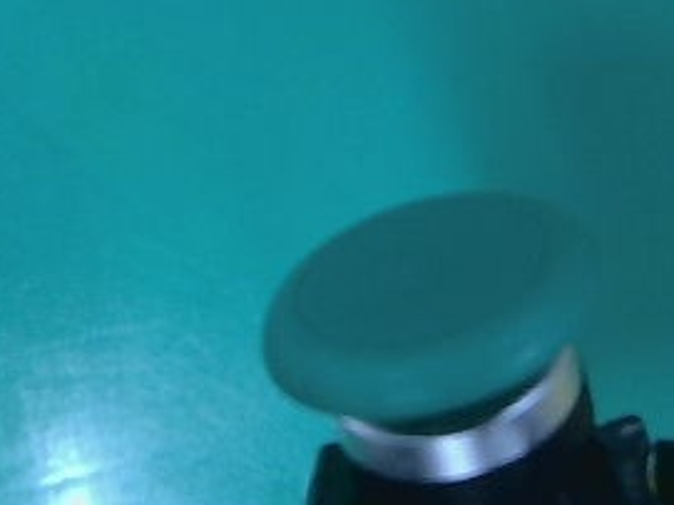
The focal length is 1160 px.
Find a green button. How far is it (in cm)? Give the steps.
Position in the image: (436, 304)
Endpoints: (270, 365), (594, 249)
Apparent size = √((594 − 270)² + (365 − 249)²) = 344 px
True size ≈ 4.1 cm
Depth = focal length × true size / apparent size = 1160 × 4.1 / 344 = 13.8 cm
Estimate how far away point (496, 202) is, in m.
0.153
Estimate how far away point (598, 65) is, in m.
0.224
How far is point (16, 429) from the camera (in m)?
0.223
